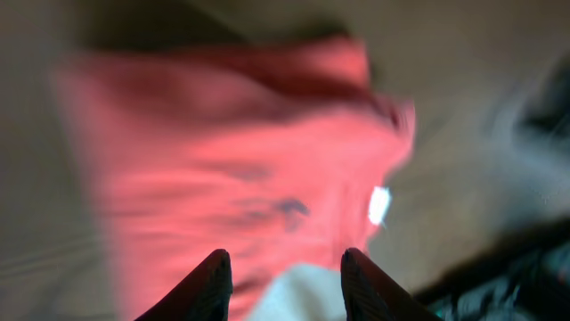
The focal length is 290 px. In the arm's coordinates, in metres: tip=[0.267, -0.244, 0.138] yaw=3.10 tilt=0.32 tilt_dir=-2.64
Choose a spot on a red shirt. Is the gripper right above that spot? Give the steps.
Red shirt: pixel (240, 152)
Spot straight below the gripper: (237, 155)
Error right in the image: about 0.003 m
Error up in the image: about 0.002 m
Image right, in the arm's axes = (cos(yaw), sin(yaw)) = (cos(3.10), sin(3.10)) = (-0.999, 0.042)
Image up, in the arm's axes = (-sin(yaw), cos(yaw)) = (-0.042, -0.999)
Move = error right * image right + error up * image up = 0.003 * (-0.999, 0.042) + 0.002 * (-0.042, -0.999) = (-0.003, -0.002) m
Goal = tip + move = (0.267, -0.244) + (-0.003, -0.002) = (0.264, -0.246) m
Distance to move = sqrt((-0.003)^2 + (-0.002)^2) = 0.004 m
Lined up (within 0.02 m)? 0.004 < 0.02, so yes
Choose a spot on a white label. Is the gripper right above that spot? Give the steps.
White label: pixel (380, 205)
Spot straight below the gripper: (237, 155)
Error right in the image: about 0.140 m
Error up in the image: about -0.063 m
Image right, in the arm's axes = (cos(yaw), sin(yaw)) = (cos(3.10), sin(3.10)) = (-0.999, 0.042)
Image up, in the arm's axes = (-sin(yaw), cos(yaw)) = (-0.042, -0.999)
Move = error right * image right + error up * image up = 0.140 * (-0.999, 0.042) + (-0.063) * (-0.042, -0.999) = (-0.137, 0.069) m
Goal = tip + move = (0.267, -0.244) + (-0.137, 0.069) = (0.130, -0.175) m
Distance to move = sqrt((-0.137)^2 + 0.069^2) = 0.153 m
Lined up (within 0.02 m)? 0.153 >= 0.02, so no
